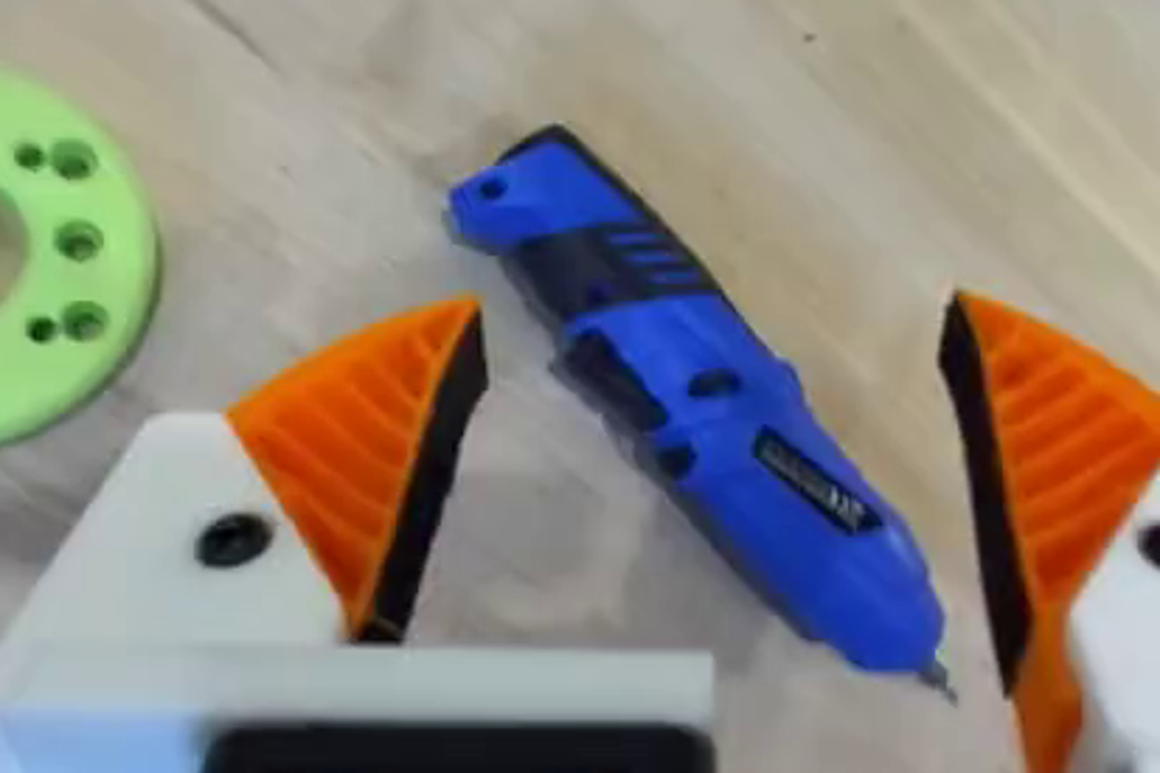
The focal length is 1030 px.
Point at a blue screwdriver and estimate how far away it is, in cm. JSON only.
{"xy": [709, 417], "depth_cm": 29.4}
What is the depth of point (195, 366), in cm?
26.8
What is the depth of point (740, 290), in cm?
35.4
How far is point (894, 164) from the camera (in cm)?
39.9
